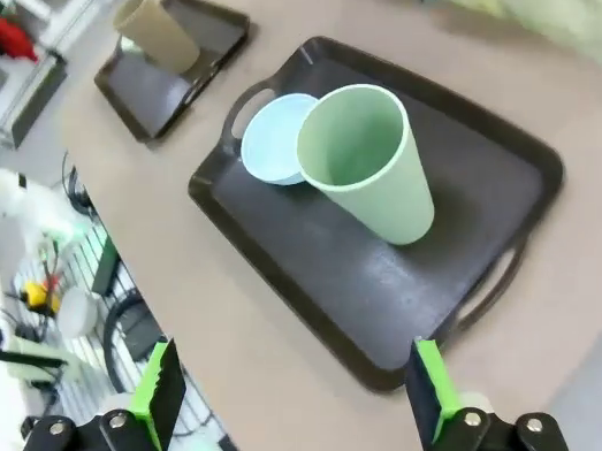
Operator: In terms of depth, which comes first from the camera: point (6, 160) or point (100, 145)?
Options: point (6, 160) | point (100, 145)
Robot: point (100, 145)
Operator: What's the length of the vector from point (174, 40) to point (6, 160)?
Options: 381.1 centimetres | 1245.5 centimetres | 688.9 centimetres | 2251.7 centimetres
Robot: 381.1 centimetres
Operator: Tell me: point (38, 383) or point (251, 206), which is nearer the camera?
Options: point (38, 383) | point (251, 206)
Robot: point (251, 206)
Operator: Guess how far point (174, 40) is from the lens.
Options: 31.5 centimetres | 63.6 centimetres
Robot: 63.6 centimetres
Operator: In this picture, how far from the camera is point (149, 177)?
Options: 64.5 centimetres | 33.1 centimetres | 17.0 centimetres | 125.5 centimetres
Robot: 64.5 centimetres
